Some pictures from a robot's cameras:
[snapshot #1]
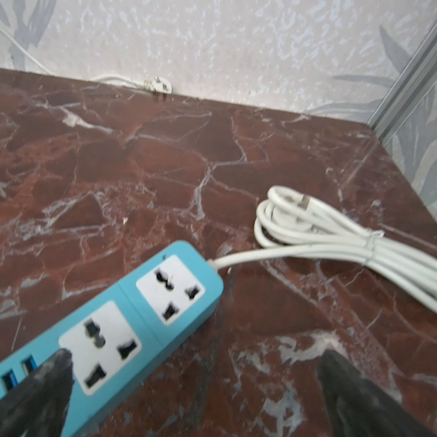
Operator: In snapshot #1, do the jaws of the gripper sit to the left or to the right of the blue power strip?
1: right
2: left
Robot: 1
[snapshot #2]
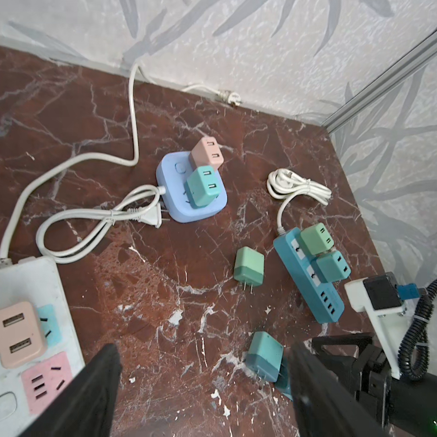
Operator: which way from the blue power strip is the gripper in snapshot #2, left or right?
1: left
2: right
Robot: 1
